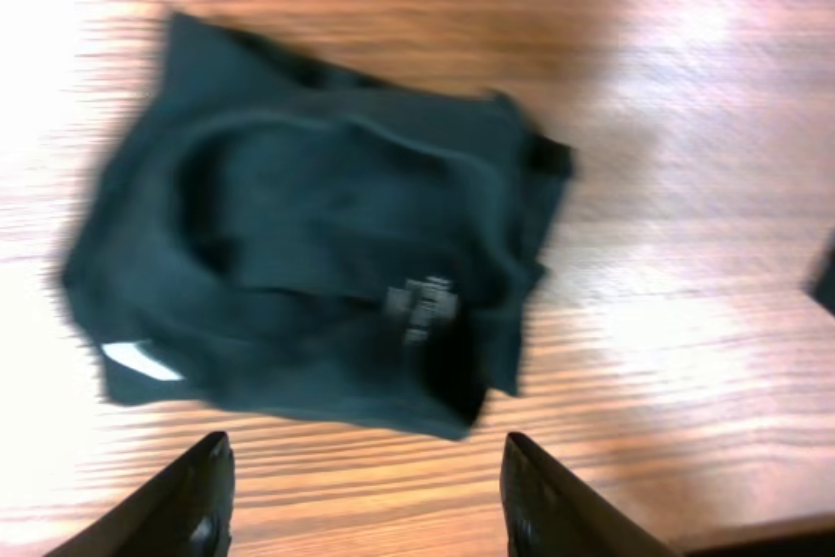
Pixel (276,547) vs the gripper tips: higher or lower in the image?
lower
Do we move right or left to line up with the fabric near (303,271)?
left
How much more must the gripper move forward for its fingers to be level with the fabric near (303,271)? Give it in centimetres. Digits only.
7.8
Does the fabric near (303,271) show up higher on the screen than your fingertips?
yes
